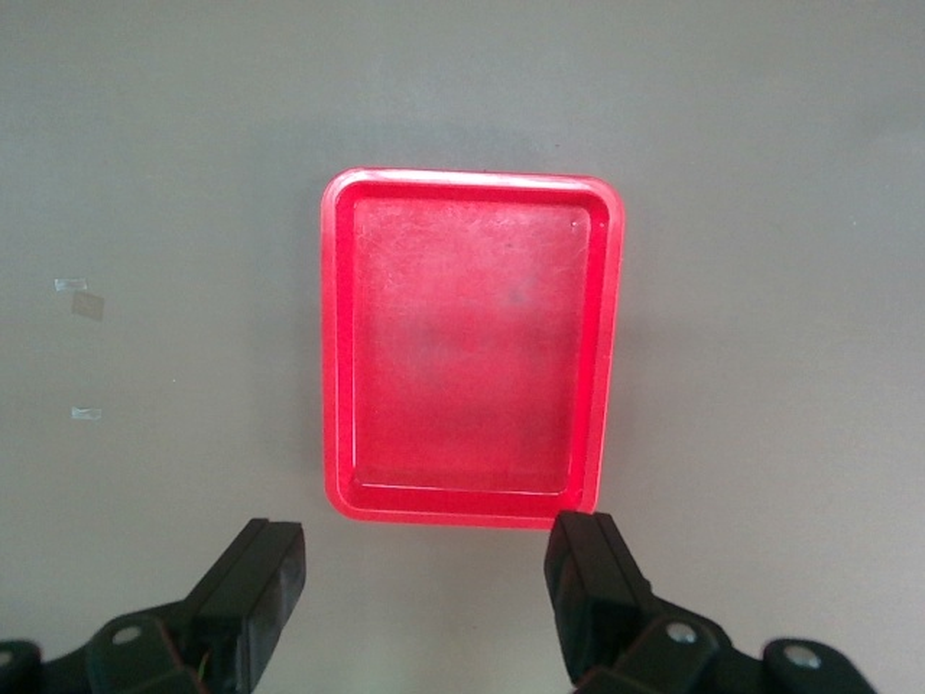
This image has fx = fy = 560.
Q: For this image, determine the depth of the red tray. I need it in centimetres.
A: 52cm
Q: To pick up the red tray, how wide is it across, in centimetres?
A: 26cm
